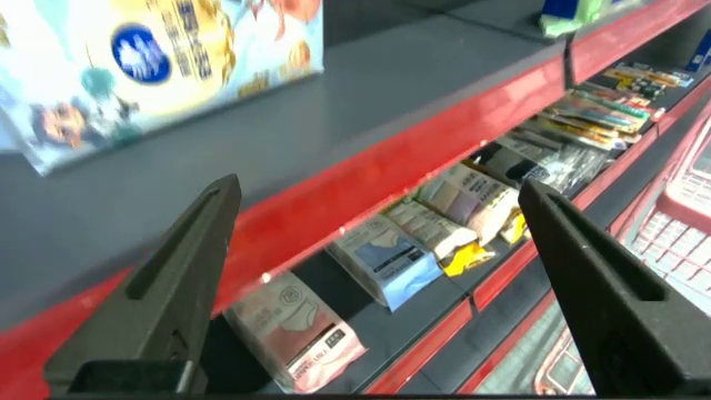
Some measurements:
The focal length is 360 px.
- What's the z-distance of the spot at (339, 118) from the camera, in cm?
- It's 24.3 centimetres away.
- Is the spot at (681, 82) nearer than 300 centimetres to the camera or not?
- yes
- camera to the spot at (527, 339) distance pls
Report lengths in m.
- 1.050 metres.
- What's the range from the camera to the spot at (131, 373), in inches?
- Depth: 2.5 inches.
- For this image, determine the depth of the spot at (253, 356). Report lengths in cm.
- About 54.4 centimetres.
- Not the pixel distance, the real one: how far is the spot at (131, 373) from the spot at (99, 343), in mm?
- About 11 millimetres apart.
